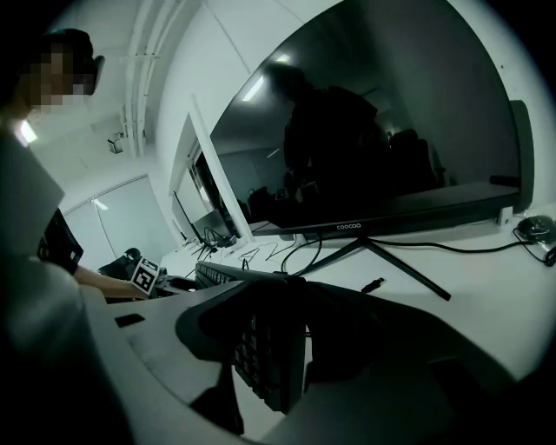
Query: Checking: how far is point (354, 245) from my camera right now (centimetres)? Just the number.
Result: 28.4
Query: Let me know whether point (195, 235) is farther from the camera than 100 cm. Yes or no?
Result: no
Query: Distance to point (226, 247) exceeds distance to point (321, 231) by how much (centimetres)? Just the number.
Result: 41.0
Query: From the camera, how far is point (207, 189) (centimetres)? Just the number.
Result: 150.5
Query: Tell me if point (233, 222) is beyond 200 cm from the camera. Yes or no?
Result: no
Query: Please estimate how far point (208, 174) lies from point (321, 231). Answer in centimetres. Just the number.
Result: 167.1
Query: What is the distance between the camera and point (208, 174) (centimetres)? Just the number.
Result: 149.4
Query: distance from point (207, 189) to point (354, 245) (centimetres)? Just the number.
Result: 167.3
